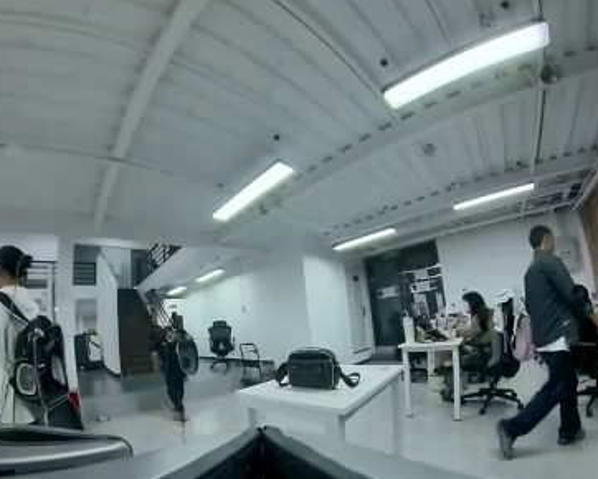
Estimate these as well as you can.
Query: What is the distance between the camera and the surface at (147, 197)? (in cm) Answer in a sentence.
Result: From the viewpoint of this photo, the surface at (147, 197) is 296.2 cm away.
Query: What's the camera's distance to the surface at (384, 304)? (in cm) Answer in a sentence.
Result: From the lens, the surface at (384, 304) is about 546.4 cm away.
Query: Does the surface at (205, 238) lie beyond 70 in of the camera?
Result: Yes
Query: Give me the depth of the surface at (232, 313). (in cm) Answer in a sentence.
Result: From the viewpoint of this photo, the surface at (232, 313) is 530.1 cm away.
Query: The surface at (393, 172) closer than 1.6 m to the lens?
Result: No
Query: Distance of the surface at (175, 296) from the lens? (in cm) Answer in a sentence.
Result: The distance between the lens and the surface at (175, 296) is 501.5 cm.
